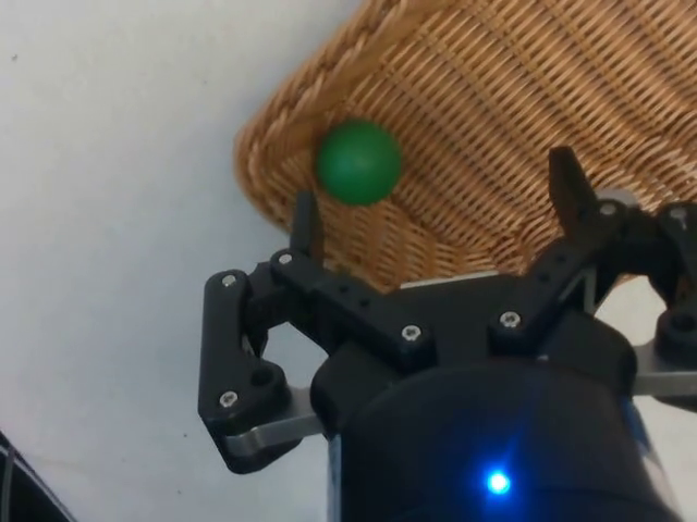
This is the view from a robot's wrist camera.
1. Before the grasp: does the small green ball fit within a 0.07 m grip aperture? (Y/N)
Y
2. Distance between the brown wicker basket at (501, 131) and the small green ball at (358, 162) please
0.080 m
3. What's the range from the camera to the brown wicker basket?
0.351 m
